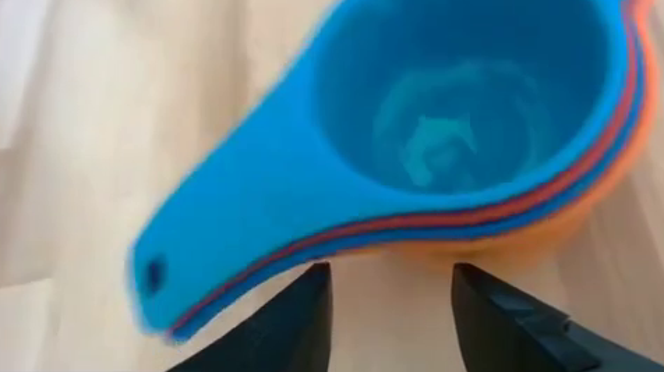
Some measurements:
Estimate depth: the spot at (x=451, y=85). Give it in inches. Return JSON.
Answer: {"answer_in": 5.4}
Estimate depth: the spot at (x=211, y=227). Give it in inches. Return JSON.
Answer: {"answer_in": 4.5}
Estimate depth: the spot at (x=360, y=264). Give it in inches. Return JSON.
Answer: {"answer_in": 6.4}
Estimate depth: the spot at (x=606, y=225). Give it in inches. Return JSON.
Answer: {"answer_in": 5.5}
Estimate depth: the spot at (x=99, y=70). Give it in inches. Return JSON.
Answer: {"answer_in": 10.3}
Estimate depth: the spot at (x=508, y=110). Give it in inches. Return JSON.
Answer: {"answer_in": 5.1}
